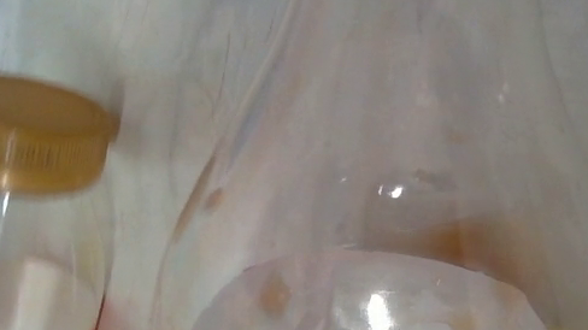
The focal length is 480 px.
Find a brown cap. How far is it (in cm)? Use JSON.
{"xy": [48, 136], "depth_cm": 11.6}
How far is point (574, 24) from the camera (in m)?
0.084
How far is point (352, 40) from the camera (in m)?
0.105
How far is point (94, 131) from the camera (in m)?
0.127
